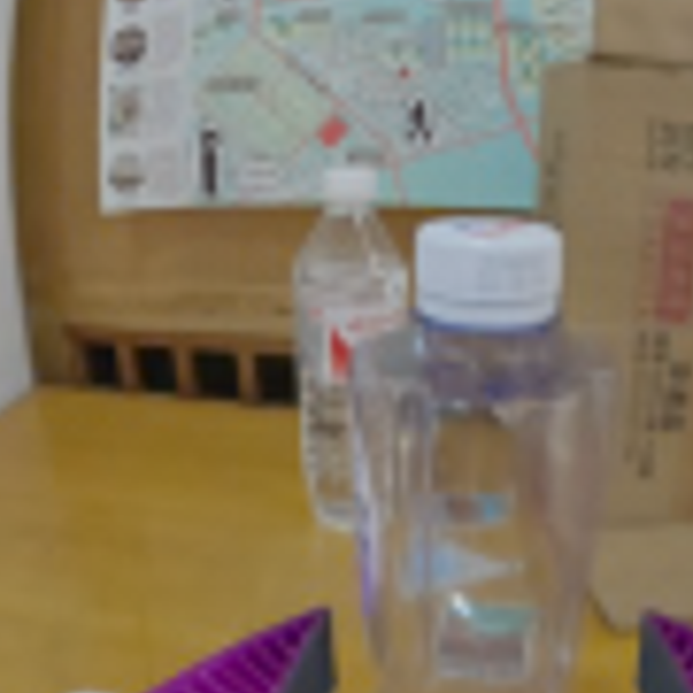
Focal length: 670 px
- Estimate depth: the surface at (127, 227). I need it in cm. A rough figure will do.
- 68 cm.
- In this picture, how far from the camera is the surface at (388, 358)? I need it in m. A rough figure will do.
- 0.15 m.
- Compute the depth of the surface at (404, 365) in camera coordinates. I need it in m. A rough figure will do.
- 0.15 m.
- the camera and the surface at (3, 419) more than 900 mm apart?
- No.
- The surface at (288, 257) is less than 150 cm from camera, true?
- Yes.
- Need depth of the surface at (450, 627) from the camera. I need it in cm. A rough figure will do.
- 15 cm.
